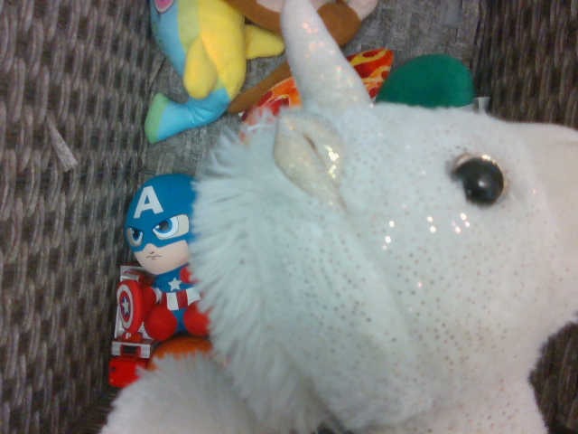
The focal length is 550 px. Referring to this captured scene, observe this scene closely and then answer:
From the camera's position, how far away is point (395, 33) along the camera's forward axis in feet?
2.01

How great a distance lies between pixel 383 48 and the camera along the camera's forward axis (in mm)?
594

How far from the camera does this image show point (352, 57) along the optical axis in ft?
1.93
